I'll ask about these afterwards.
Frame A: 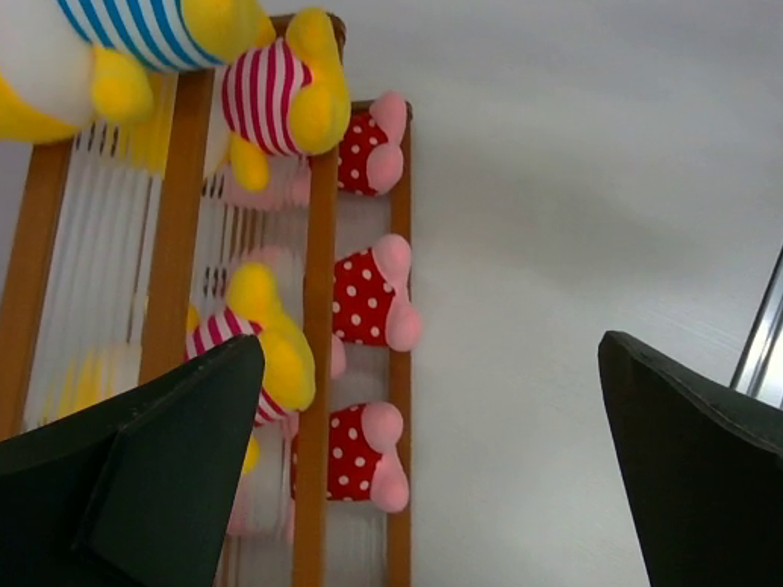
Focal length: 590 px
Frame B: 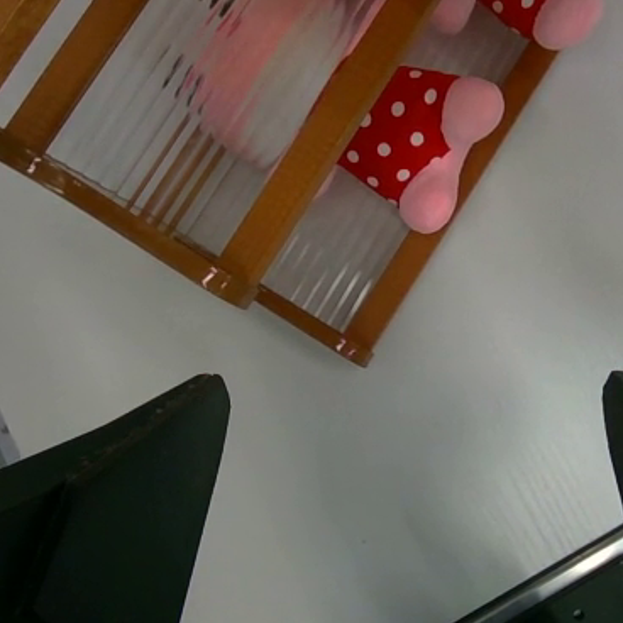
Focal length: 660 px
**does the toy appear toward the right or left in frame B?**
right

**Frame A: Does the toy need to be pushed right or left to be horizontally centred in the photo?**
right

